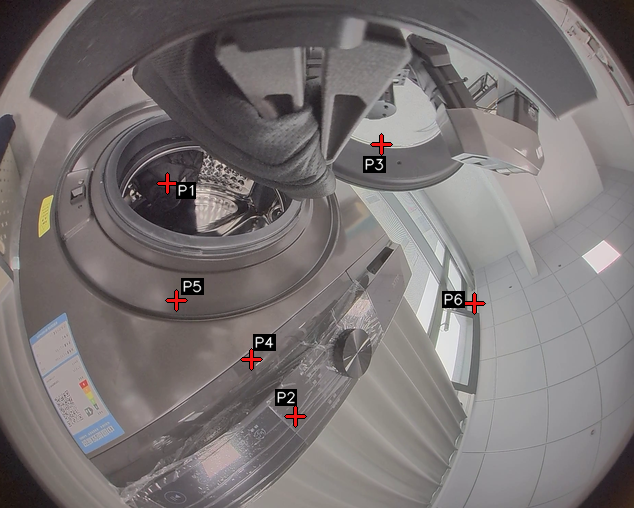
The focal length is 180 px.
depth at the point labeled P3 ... 12 inches
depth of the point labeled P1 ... 12 inches
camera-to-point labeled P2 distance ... 5 inches
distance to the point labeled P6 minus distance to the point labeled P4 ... 97 inches
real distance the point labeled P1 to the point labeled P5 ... 13 inches
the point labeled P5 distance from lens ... 5 inches
